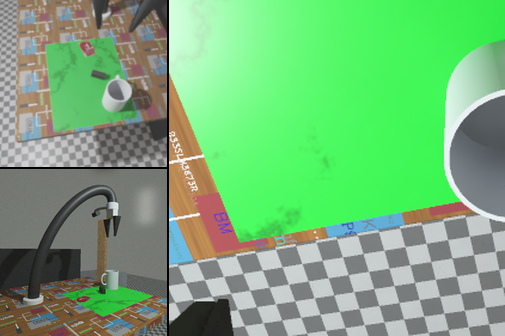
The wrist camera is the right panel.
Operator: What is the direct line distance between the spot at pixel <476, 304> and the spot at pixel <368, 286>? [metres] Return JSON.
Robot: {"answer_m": 0.271}
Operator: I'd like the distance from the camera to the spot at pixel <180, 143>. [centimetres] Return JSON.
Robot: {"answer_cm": 49.8}
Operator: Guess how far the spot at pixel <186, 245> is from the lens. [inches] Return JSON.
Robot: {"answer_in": 21.2}
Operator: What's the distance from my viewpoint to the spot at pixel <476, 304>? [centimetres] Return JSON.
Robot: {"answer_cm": 150.0}
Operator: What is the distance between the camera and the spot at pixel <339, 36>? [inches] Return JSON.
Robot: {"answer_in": 17.4}
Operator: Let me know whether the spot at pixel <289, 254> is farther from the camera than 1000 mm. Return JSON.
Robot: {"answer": true}
